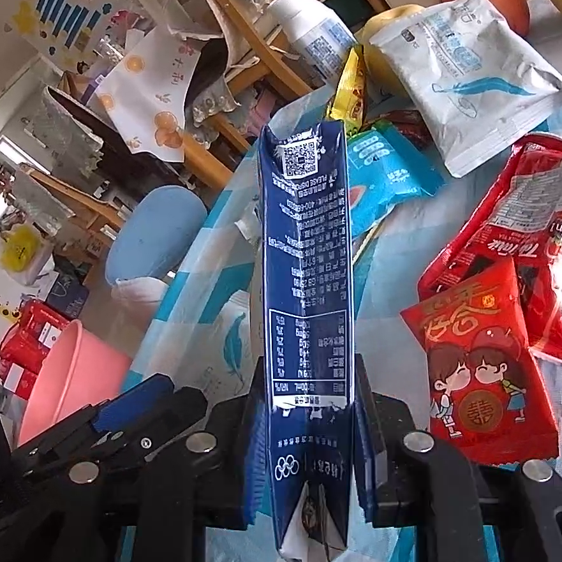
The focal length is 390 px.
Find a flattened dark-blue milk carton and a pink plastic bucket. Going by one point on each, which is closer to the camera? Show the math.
Flattened dark-blue milk carton: pixel (307, 261), depth ≈ 11.0 cm
Pink plastic bucket: pixel (71, 379), depth ≈ 33.3 cm
Compare the depths: 11.0 < 33.3
Closer: flattened dark-blue milk carton
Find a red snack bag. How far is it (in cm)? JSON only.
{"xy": [546, 229], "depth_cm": 13.4}
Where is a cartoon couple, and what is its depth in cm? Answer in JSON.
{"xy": [482, 370], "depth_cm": 12.3}
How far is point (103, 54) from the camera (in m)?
1.14
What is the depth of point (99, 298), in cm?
257.0
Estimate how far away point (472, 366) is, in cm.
12.5
